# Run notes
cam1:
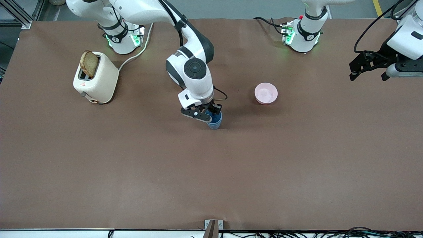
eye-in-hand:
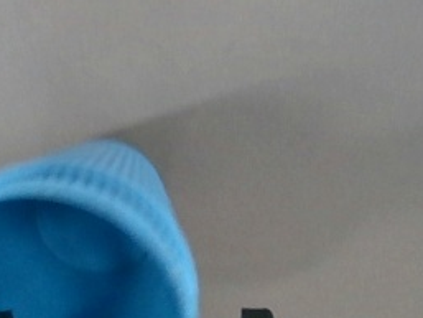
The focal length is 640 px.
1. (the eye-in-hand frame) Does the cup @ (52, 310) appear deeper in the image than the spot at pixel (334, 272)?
no
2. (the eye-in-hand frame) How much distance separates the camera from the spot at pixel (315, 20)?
approximately 27.4 cm
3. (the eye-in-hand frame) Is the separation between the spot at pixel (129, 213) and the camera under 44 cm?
yes
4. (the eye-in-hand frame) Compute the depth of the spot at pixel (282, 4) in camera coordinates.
approximately 27.2 cm
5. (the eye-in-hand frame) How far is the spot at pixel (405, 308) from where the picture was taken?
approximately 30.6 cm
